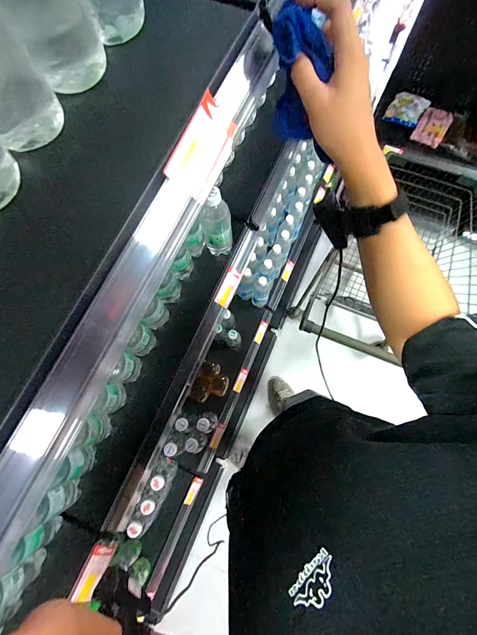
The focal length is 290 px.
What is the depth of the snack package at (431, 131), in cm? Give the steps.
Edges: (442, 110), (423, 144)
Physical span ≈ 19.6 cm
Span in pixels = √((442 - 423)² + (144 - 110)²) = 39 px
Distance = focal length × physical span / span in pixels = 290 × 19.6 / 39 = 145.7 cm
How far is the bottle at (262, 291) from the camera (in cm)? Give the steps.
Edges: (265, 277), (257, 307)
Physical span ≈ 12.1 cm
Span in pixels = √((265 - 257)² + (307 - 277)²) = 31 px
Distance = focal length × physical span / span in pixels = 290 × 12.1 / 31 = 113.2 cm
